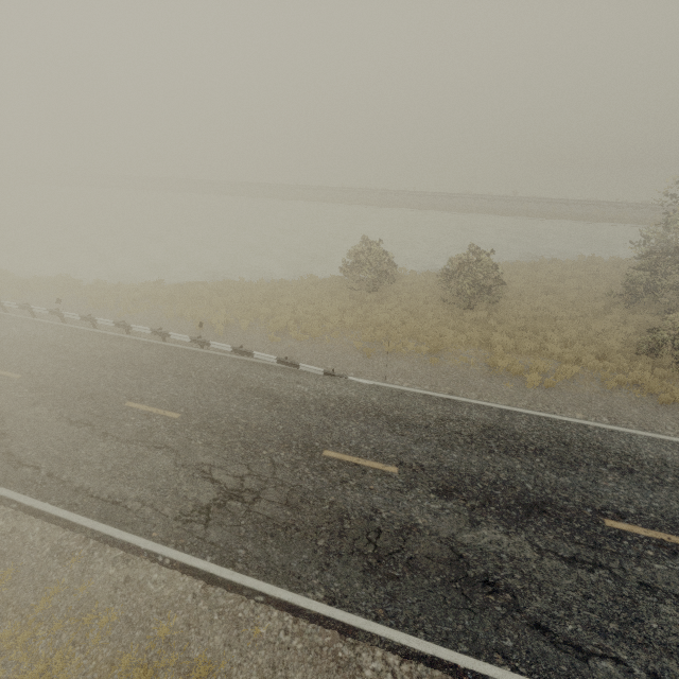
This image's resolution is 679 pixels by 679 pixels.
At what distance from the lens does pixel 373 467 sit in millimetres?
9797

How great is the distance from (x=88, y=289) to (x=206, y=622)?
18780mm

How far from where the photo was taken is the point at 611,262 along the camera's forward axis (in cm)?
2203

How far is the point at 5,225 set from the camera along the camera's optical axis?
34.0 meters

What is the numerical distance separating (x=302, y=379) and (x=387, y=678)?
8619 millimetres

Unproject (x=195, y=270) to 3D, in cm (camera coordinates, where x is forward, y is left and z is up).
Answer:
(2372, 1004, 485)

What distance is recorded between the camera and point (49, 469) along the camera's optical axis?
9.97 meters

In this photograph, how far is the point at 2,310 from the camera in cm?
1831

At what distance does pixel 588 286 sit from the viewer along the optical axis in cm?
1950

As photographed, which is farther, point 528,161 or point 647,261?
point 528,161

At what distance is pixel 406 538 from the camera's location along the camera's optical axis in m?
8.22

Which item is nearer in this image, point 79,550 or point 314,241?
point 79,550

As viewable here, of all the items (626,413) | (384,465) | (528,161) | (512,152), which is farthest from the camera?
(512,152)

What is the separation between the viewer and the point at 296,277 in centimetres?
2217

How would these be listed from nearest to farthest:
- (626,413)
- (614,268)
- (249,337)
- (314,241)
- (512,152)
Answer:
(626,413) → (249,337) → (614,268) → (314,241) → (512,152)

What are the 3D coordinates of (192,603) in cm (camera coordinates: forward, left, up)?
(741, 321, -575)

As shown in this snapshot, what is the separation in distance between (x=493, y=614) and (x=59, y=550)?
1015 cm

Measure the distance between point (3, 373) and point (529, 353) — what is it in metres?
21.7

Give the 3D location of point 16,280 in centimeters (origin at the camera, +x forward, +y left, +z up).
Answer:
(2153, 2049, 373)
